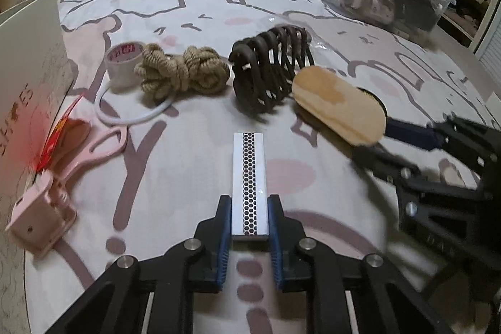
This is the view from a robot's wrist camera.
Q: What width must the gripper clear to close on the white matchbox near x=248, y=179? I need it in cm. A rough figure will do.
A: 2 centimeters.
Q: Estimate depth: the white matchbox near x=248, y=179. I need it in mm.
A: 126 millimeters.
